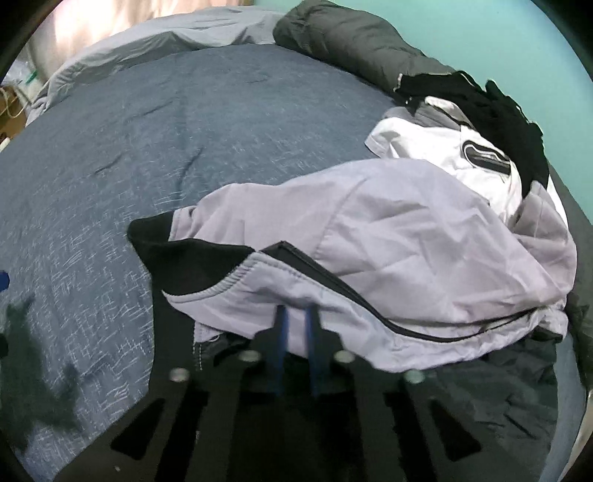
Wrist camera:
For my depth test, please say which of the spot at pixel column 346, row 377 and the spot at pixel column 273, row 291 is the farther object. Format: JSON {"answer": "spot at pixel column 273, row 291"}
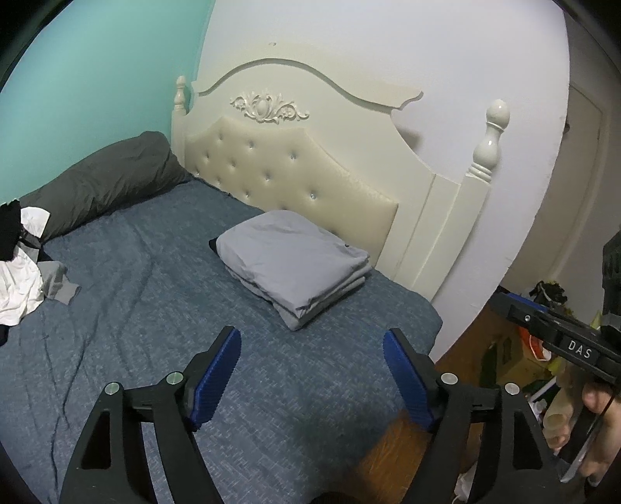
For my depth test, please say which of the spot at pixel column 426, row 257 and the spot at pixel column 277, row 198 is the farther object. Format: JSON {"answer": "spot at pixel column 277, row 198"}
